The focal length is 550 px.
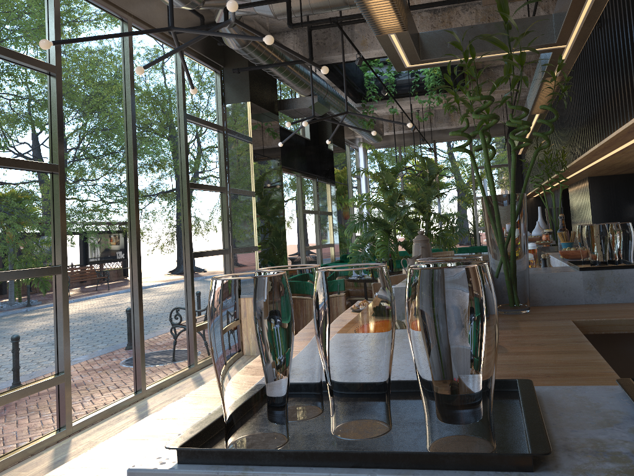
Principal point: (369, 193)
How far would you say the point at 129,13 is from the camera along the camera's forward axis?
5.52m

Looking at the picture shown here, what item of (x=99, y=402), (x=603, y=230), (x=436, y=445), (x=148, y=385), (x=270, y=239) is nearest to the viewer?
(x=436, y=445)

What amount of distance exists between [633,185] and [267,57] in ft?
18.1

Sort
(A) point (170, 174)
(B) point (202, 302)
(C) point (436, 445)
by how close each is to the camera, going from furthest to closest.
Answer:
(B) point (202, 302) → (A) point (170, 174) → (C) point (436, 445)

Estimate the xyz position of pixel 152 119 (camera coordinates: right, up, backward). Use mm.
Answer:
(-2319, 797, -5876)

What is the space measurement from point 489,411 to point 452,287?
144mm

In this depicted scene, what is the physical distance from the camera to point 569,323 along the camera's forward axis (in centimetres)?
208

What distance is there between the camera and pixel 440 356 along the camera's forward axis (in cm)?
58

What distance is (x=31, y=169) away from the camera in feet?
13.7

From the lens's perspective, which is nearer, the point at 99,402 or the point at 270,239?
the point at 99,402

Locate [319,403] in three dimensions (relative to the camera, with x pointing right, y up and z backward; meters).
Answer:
(-0.07, -0.29, -0.76)

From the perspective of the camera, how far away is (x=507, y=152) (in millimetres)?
14587

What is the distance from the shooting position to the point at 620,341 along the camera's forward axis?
2.48m

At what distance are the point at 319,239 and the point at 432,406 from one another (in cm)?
1061

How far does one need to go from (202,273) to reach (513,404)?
6.31 meters

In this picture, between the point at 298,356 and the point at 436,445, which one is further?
the point at 298,356

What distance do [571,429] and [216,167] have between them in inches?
273

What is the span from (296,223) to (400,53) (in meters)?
7.55

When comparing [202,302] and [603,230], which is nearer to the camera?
[603,230]

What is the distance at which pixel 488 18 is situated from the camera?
745cm

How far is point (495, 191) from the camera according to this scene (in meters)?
2.40

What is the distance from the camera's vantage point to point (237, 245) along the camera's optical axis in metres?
7.27

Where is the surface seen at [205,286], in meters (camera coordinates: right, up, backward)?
(-1.99, -1.12, -6.69)
